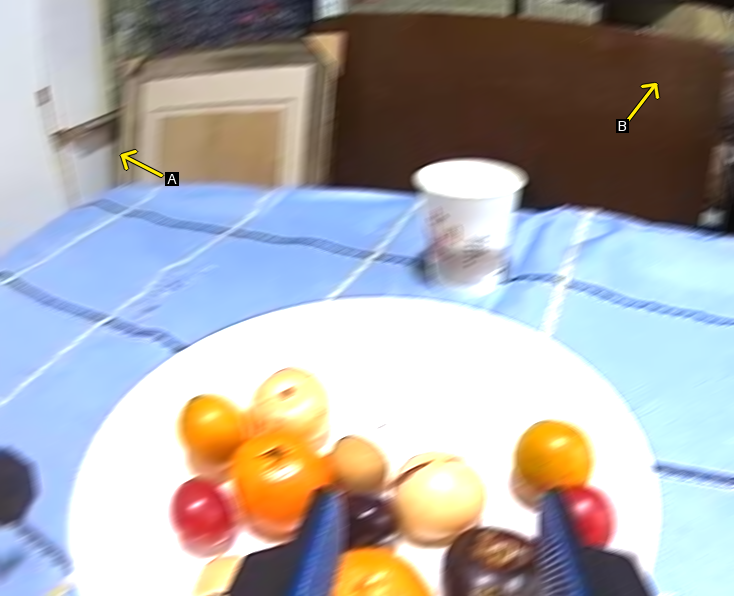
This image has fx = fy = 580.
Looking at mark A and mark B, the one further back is mark A.
